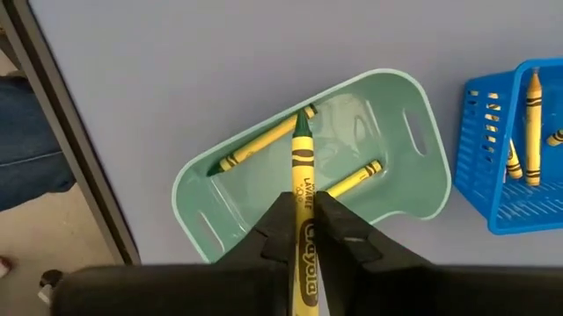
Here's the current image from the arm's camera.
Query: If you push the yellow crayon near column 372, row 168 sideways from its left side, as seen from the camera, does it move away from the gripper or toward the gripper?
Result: Away from the gripper.
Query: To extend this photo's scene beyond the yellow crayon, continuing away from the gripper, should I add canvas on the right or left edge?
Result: Right.
